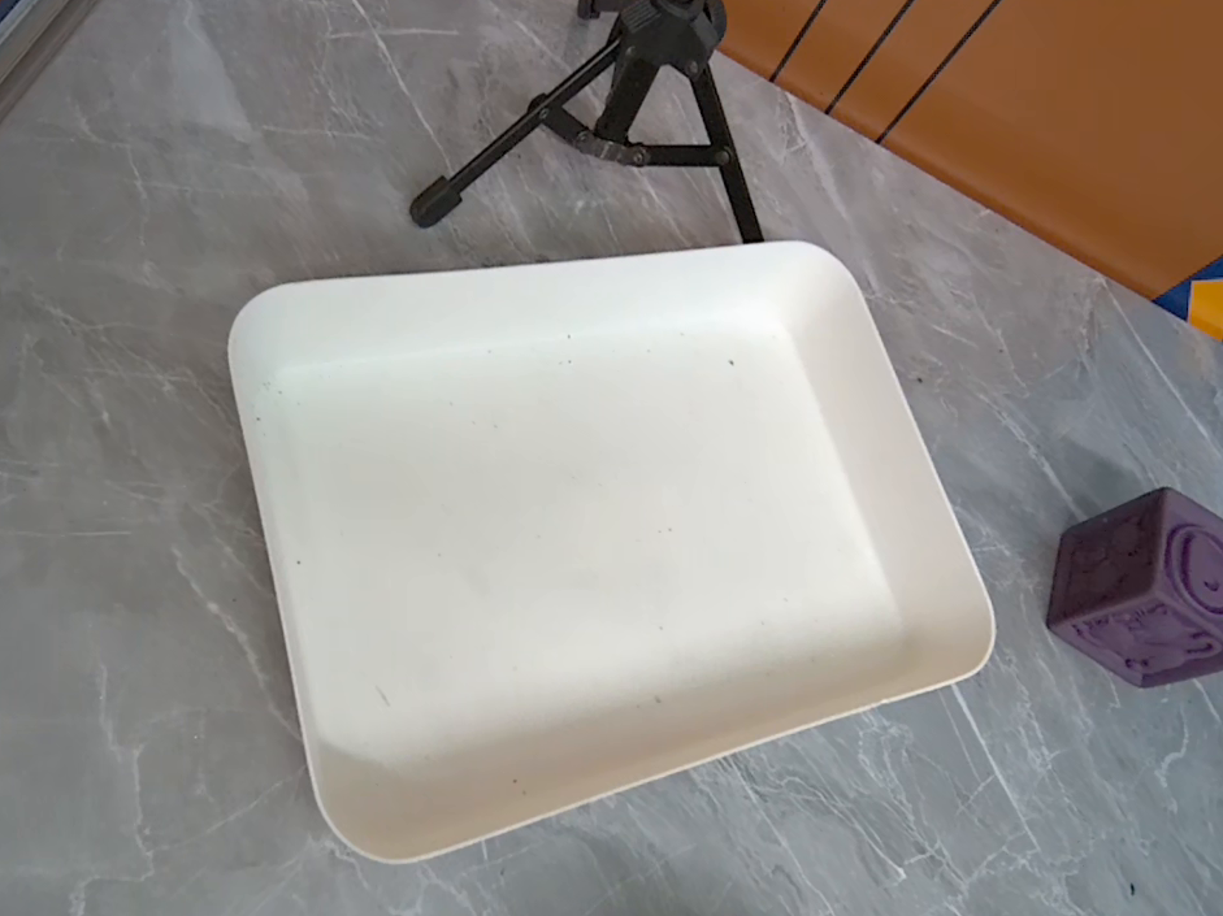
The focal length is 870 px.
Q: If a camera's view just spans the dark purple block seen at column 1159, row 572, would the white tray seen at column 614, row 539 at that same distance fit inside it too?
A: no
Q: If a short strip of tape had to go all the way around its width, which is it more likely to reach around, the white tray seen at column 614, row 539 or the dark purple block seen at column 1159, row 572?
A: the dark purple block
